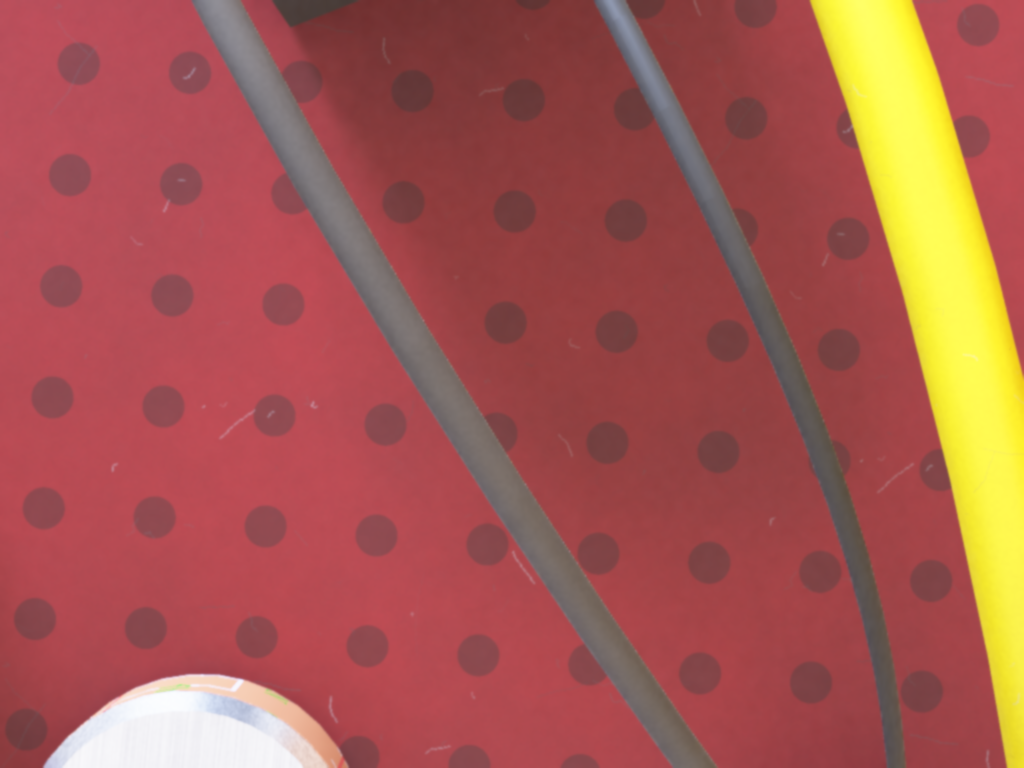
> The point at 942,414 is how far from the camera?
266 millimeters.
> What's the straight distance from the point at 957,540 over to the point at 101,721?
225 millimeters.
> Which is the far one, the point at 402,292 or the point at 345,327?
The point at 345,327.
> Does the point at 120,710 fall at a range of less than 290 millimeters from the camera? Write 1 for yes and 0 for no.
0
